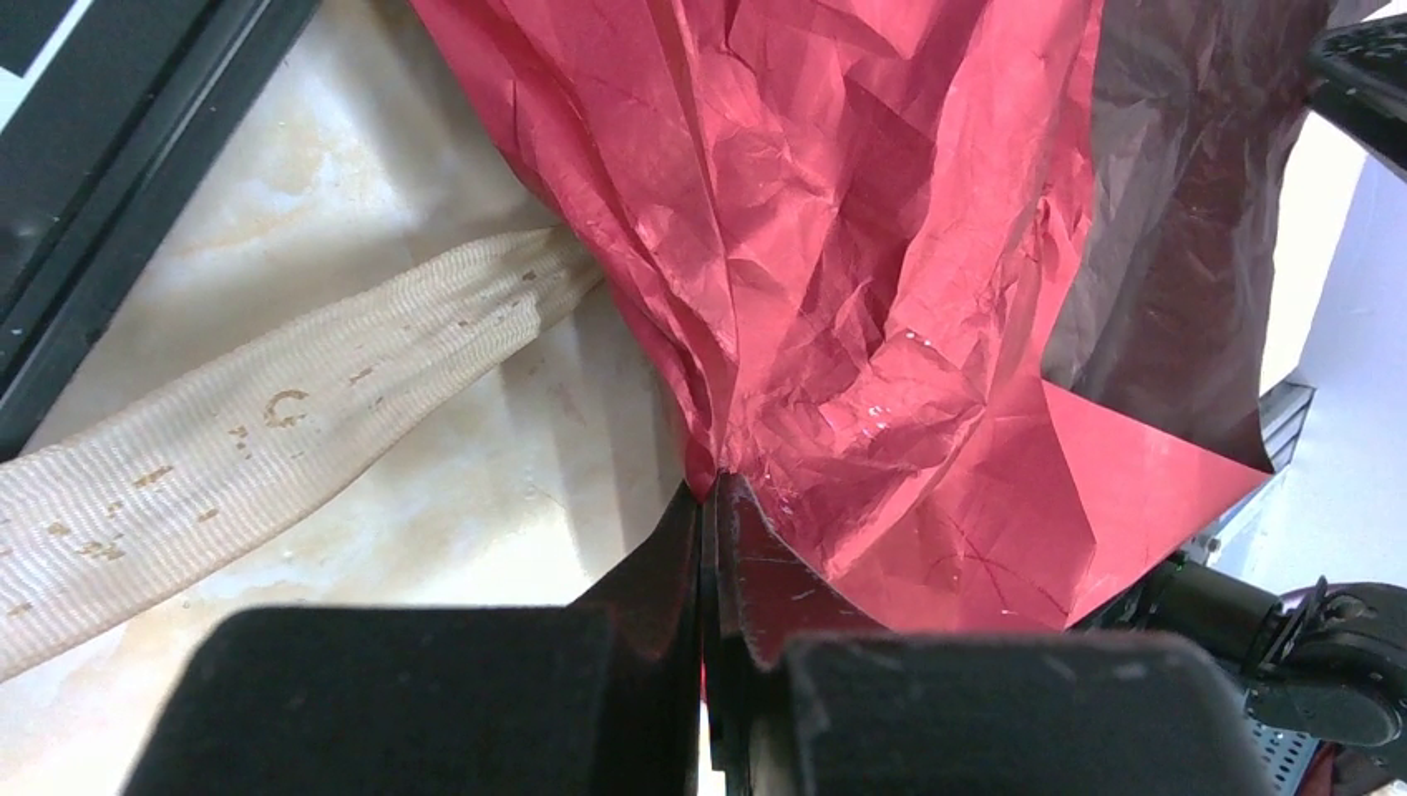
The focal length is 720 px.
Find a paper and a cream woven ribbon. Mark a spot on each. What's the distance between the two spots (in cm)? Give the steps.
Paper: at (808, 158), depth ≈ 15.1 cm
Cream woven ribbon: at (143, 501), depth ≈ 9.6 cm
Offset in the image plane ≈ 11.7 cm
Depth offset = 15.1 - 9.6 = 5.5 cm
Total distance = √(offset in the image plane² + depth offset²) = √(11.7² + 5.5²) = 12.9 cm
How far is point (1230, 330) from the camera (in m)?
0.303
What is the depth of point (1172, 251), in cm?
29.4
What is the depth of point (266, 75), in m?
0.086
